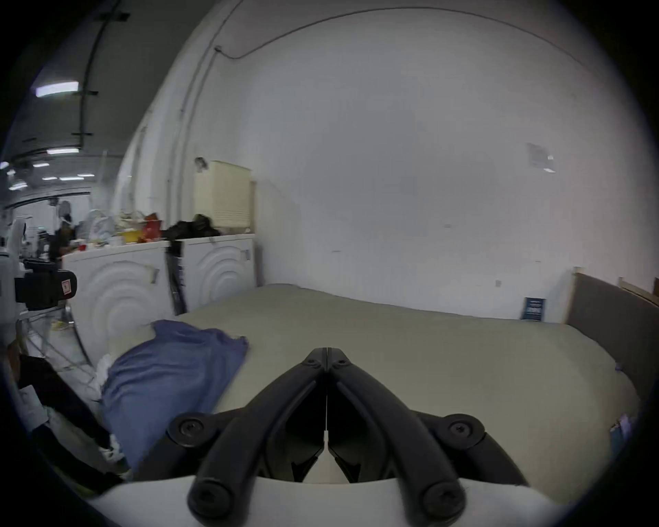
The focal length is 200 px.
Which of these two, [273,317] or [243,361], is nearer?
[243,361]

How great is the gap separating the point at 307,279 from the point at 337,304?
38.5 cm

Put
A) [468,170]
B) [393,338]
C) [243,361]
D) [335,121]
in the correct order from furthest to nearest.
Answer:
[335,121] > [468,170] > [393,338] > [243,361]

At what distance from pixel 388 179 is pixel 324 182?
405mm

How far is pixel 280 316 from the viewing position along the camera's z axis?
2.743ft

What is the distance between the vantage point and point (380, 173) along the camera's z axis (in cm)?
101.7

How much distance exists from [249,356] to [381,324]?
1.781ft

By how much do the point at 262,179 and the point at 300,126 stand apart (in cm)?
51.3

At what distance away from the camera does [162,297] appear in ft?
2.25

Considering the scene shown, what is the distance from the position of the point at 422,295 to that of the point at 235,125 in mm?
2191

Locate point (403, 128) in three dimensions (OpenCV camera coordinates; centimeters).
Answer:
(42.6, -78.6, 90.5)

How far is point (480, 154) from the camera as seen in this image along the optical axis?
741 mm

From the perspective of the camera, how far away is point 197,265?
0.86 m

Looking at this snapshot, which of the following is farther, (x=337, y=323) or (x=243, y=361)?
(x=337, y=323)

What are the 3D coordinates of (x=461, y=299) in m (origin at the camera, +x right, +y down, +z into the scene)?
(0.727, 0.194, 0.905)

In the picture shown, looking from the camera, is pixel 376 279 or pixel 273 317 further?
pixel 376 279

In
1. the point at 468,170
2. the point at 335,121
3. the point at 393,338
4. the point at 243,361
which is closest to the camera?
the point at 243,361

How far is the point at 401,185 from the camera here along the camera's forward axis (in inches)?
38.44

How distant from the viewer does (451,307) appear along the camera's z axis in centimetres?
93.3

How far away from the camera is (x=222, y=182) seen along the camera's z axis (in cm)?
104.1

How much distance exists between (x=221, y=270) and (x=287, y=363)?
74.8 cm

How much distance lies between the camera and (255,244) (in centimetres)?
135.4

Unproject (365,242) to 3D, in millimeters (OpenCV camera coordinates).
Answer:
(209, -124, 1116)
